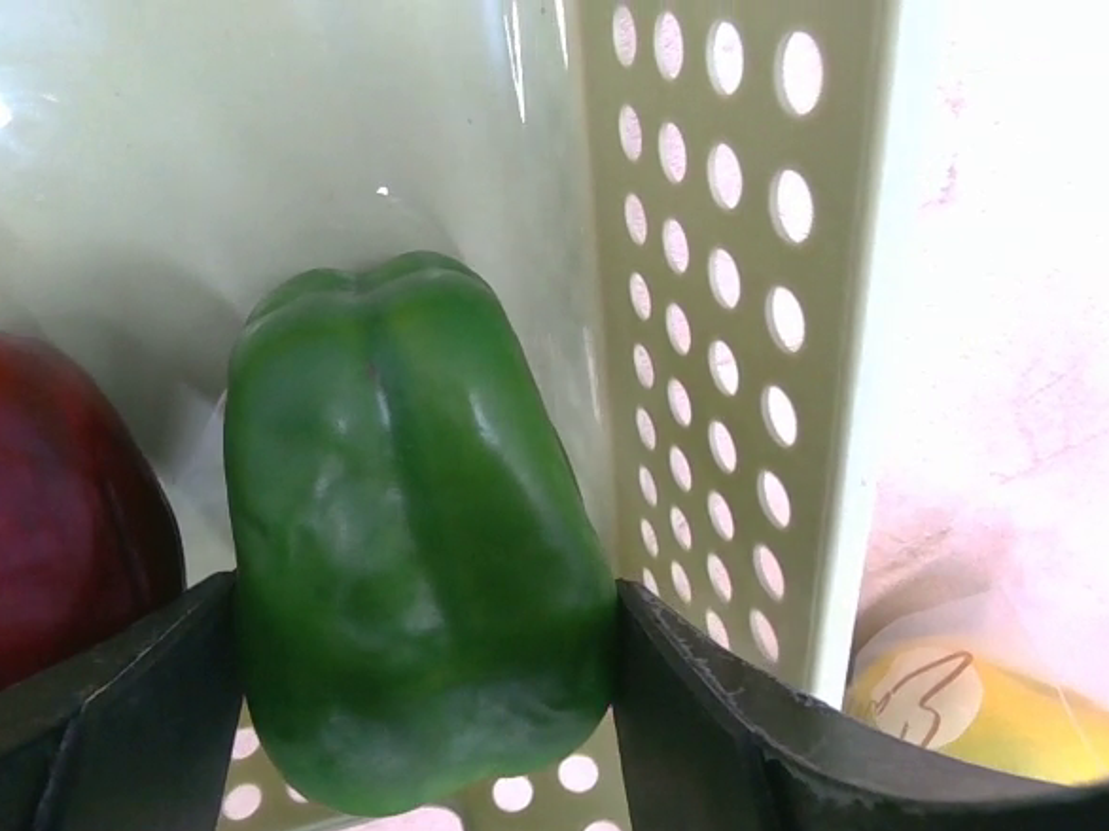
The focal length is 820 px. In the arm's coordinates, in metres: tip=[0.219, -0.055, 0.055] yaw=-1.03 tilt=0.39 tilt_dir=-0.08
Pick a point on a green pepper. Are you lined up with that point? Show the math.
Green pepper: pixel (422, 568)
Spot straight below the gripper: (430, 592)
Offset right in the picture ~ -0.004 m
Offset up in the picture ~ 0.020 m
Picture right, in the arm's axes = (cos(yaw), sin(yaw)) = (cos(-1.03), sin(-1.03)) = (0.515, -0.857)
Picture up, in the arm's axes = (-sin(yaw), cos(yaw)) = (0.857, 0.515)
Move = offset right * picture right + offset up * picture up = -0.004 * (0.515, -0.857) + 0.020 * (0.857, 0.515) = (0.015, 0.014) m
New position = tip + move = (0.219, -0.055) + (0.015, 0.014) = (0.234, -0.041) m
Length of the move = sqrt(0.015**2 + 0.014**2) = 0.021 m
Lined up (within 0.02 m)? 0.021 >= 0.02, so no
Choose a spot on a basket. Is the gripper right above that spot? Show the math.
Basket: pixel (122, 156)
Spot straight below the gripper: (430, 592)
Offset right in the picture ~ -0.046 m
Offset up in the picture ~ 0.069 m
Picture right, in the arm's axes = (cos(yaw), sin(yaw)) = (cos(-1.03), sin(-1.03)) = (0.515, -0.857)
Picture up, in the arm's axes = (-sin(yaw), cos(yaw)) = (0.857, 0.515)
Move = offset right * picture right + offset up * picture up = -0.046 * (0.515, -0.857) + 0.069 * (0.857, 0.515) = (0.035, 0.075) m
New position = tip + move = (0.219, -0.055) + (0.035, 0.075) = (0.254, 0.020) m
Length of the move = sqrt(0.035**2 + 0.075**2) = 0.083 m
Lined up (within 0.02 m)? 0.083 >= 0.02, so no
